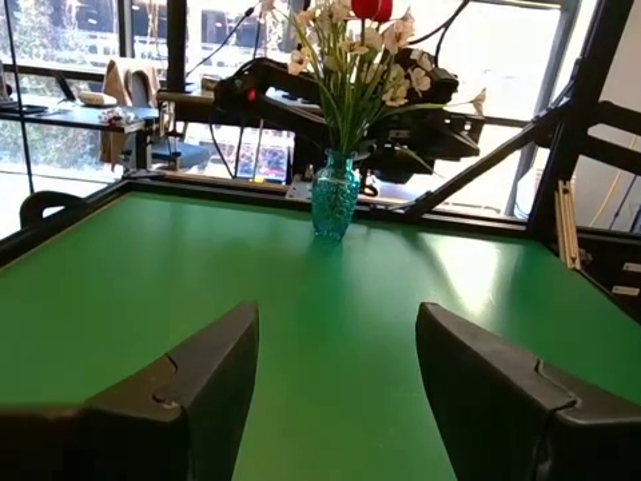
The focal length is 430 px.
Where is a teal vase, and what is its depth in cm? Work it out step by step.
Pixel: (334, 181)
Opposite edges: (328, 237), (340, 153)
Span in the image = sqrt((340 - 328)^2 + (237 - 153)^2) = 85 px
Actual span: about 12.5 cm
Distance = focal length * actual span / span in the image = 430 * 12.5 / 85 = 63.2 cm
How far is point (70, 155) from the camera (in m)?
2.972
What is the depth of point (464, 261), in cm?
63.2
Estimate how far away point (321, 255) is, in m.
0.589
